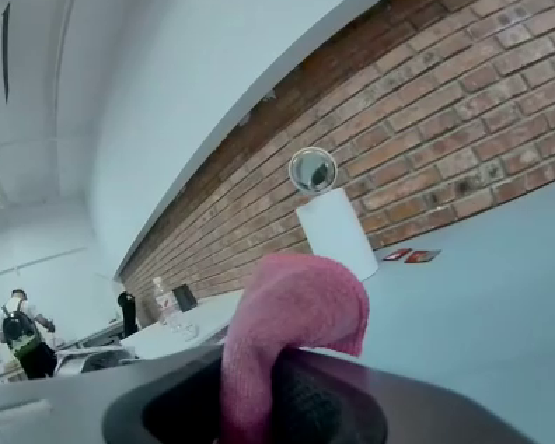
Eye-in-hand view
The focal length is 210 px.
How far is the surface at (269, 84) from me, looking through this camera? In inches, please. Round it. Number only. 27
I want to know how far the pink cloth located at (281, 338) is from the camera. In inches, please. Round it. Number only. 3
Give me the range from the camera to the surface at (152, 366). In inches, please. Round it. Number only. 2
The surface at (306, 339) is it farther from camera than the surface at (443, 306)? no
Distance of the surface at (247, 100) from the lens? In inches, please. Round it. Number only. 28
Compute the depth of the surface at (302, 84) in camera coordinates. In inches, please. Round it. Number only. 27
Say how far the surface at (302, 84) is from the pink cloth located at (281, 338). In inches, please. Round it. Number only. 32
